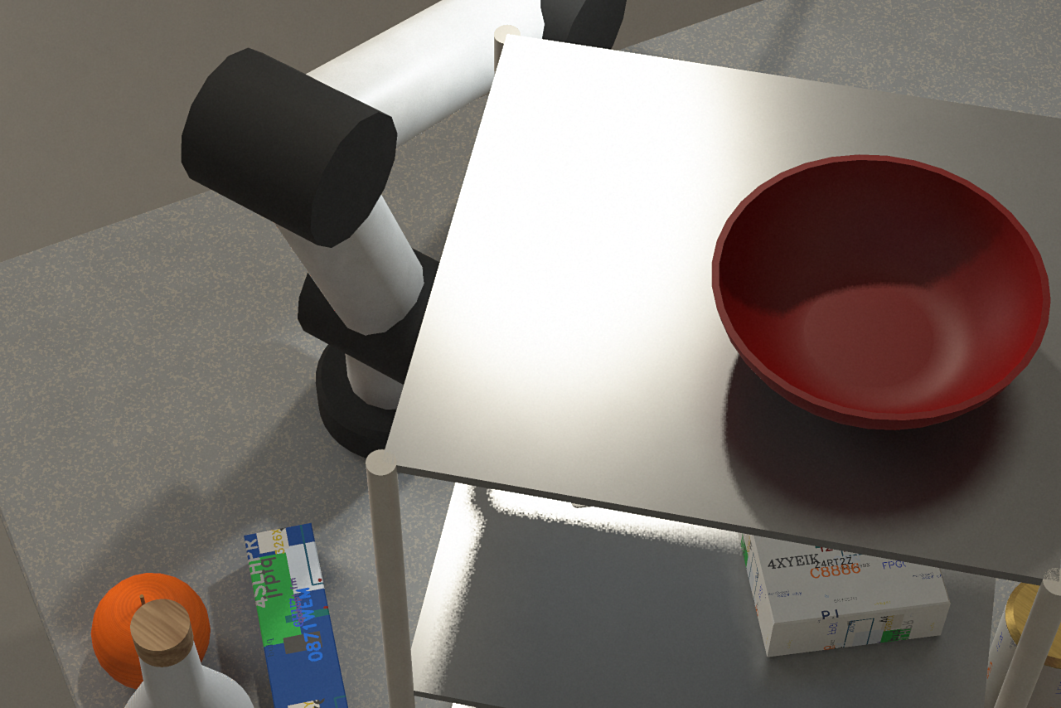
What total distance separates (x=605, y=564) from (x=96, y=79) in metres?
1.854

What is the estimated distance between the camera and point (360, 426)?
1513mm

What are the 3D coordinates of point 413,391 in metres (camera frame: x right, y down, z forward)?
(-0.047, 0.015, 0.883)

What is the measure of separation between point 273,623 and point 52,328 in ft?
1.058

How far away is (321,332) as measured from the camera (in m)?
1.470

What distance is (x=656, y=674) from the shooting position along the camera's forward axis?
3.337 feet

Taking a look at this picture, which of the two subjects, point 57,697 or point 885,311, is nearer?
point 885,311

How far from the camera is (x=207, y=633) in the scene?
4.631ft

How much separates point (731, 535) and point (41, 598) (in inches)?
23.33

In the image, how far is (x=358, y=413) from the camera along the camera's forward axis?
1520 mm

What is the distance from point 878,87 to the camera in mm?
1753

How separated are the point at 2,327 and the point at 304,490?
0.878ft

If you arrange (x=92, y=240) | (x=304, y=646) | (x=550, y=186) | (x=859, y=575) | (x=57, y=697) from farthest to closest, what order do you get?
(x=57, y=697), (x=92, y=240), (x=304, y=646), (x=859, y=575), (x=550, y=186)

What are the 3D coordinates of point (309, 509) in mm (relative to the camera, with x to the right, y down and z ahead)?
(-151, 106, 1515)

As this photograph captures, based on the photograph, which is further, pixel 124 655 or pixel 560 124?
pixel 124 655

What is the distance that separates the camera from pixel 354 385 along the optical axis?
152.3 cm

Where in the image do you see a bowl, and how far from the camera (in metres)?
[879, 291], 0.909 metres

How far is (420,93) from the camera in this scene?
1295 millimetres
